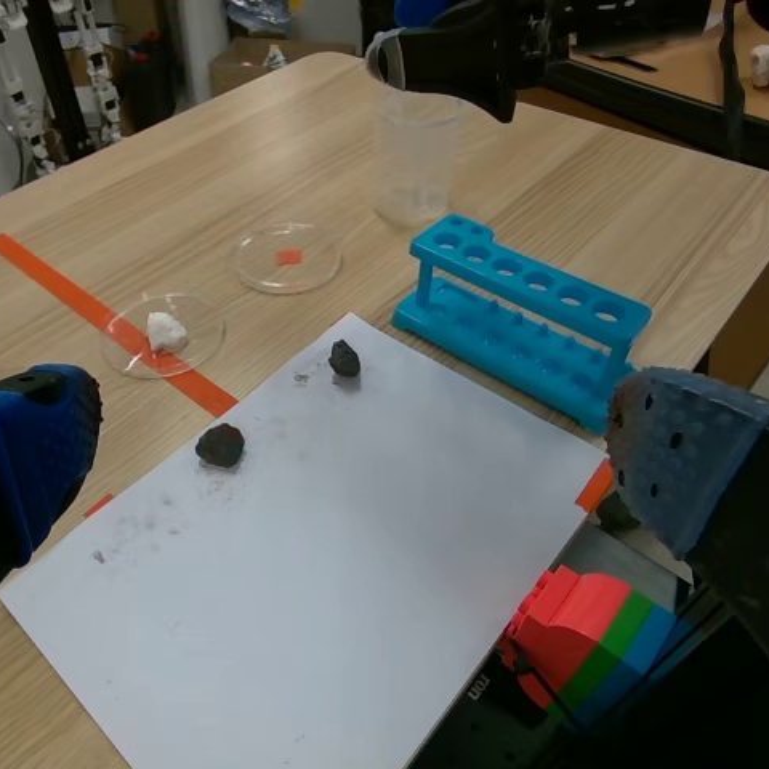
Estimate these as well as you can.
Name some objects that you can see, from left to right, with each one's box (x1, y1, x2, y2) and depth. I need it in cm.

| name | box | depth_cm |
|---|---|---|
| white paper sheet | [0, 316, 602, 769] | 32.7 |
| clear petri dish | [99, 293, 226, 380] | 47.0 |
| white rock | [146, 312, 187, 352] | 45.8 |
| black rock | [195, 423, 245, 468] | 38.4 |
| cardboard box | [210, 38, 356, 96] | 218.1 |
| clear petri dish | [234, 223, 341, 295] | 53.3 |
| black rock | [328, 340, 360, 378] | 42.6 |
| clear plastic beaker | [375, 90, 463, 224] | 49.8 |
| blue test tube rack | [393, 215, 650, 434] | 43.4 |
| colorful toy block | [503, 567, 631, 708] | 27.4 |

